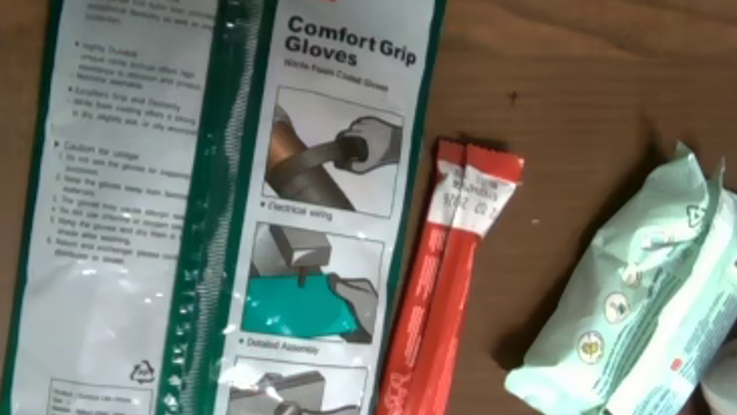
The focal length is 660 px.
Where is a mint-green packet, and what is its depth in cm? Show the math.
Position in the image: (677, 258)
Edges: (579, 260), (718, 346)
Size in the image = √((718 − 579)² + (346 − 260)²) = 163 px
Actual size ≈ 7.0 cm
Distance = focal length × actual size / size in the image = 660 × 7.0 / 163 = 28.3 cm
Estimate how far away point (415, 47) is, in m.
0.242
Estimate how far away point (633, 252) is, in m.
0.258
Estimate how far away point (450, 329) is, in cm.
25.2
